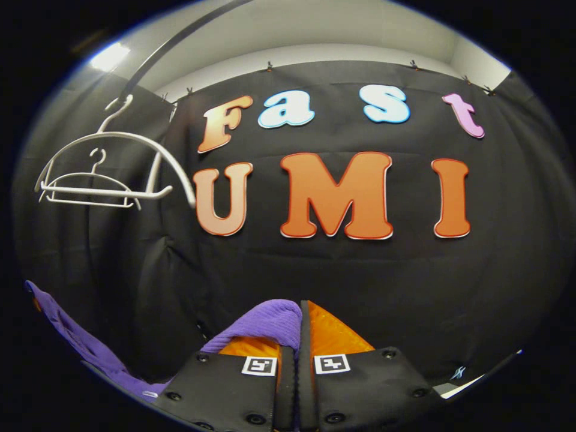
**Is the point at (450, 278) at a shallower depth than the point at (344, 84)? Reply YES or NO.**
YES

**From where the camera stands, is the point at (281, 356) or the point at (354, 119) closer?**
The point at (281, 356)

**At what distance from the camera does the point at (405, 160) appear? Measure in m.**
0.536 metres

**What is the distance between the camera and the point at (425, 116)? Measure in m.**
0.513 metres

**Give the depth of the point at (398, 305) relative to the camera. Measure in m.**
0.529 metres

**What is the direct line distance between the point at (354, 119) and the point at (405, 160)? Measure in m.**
0.255 metres

